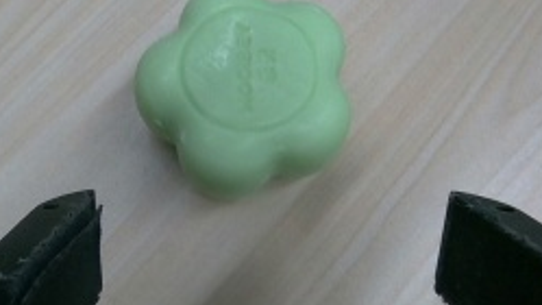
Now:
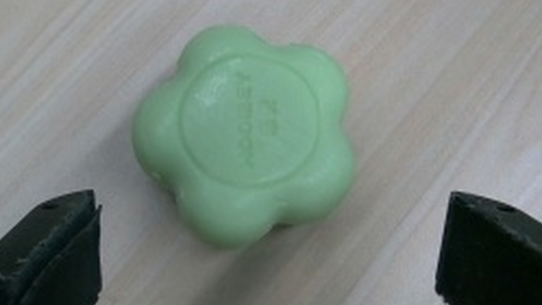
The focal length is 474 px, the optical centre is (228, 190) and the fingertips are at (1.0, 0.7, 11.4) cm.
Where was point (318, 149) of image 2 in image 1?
[315, 96]
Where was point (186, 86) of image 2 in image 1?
[188, 35]
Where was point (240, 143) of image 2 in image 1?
[240, 89]
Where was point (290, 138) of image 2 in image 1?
[288, 85]
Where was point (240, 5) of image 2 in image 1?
out of view
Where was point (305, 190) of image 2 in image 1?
[303, 135]
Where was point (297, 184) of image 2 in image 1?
[294, 128]
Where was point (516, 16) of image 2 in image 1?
out of view
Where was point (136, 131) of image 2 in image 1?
[138, 81]
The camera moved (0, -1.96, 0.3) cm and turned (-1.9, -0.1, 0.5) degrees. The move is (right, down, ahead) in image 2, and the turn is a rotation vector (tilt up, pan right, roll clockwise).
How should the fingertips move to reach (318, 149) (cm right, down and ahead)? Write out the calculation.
Same point in image 1: (315, 96)
Lens distortion: small
With the camera's turn undone = (315, 96) rotated by (1.9, 0.1, -0.5) degrees = (316, 79)
Disparity in y = 79 - 149 = -70 px
Pixels from centre = 79 - 190 = -111 px
Depth = (focal length · move down - pixels from centre · move ahead) / disparity = (474 · (-1.96) - (-111) · 0.3) / (-70) = (-929.04 - (-33.3)) / (-70) = -895.74 / (-70) = 12.8 cm
Right of the camera = (x - centre x) · depth / focal length = (318 - 228) · 12.8 / 474 = 2.4 cm
Down from the camera = (y - centre y) · depth / focal length = (149 - 190) · 12.8 / 474 = -1.1 cm
Offset = (right, down, depth) - fingertips = (2.4, -1.1, 12.8) - (1.0, 0.7, 11.4) = (1.4, -1.8, 1.4) cm
Would the fingertips close on that exact spot? no
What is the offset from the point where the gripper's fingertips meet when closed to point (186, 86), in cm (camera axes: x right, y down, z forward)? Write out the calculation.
Same point in image 1: (188, 35)
Lens distortion: small
With the camera's turn undone = (188, 35) rotated by (1.9, 0.1, -0.5) degrees = (187, 18)
Disparity in y = 18 - 86 = -68 px
Pixels from centre = 18 - 190 = -172 px
Depth = (focal length · move down - pixels from centre · move ahead) / disparity = (474 · (-1.96) - (-172) · 0.3) / (-68) = (-929.04 - (-51.6)) / (-68) = -877.44 / (-68) = 12.9 cm
Right of the camera = (x - centre x) · depth / focal length = (186 - 228) · 12.9 / 474 = -1.1 cm
Down from the camera = (y - centre y) · depth / focal length = (86 - 190) · 12.9 / 474 = -2.8 cm
Offset = (right, down, depth) - fingertips = (-1.1, -2.8, 12.9) - (1.0, 0.7, 11.4) = (-2.1, -3.5, 1.5) cm
Would the fingertips close on that exact spot? no
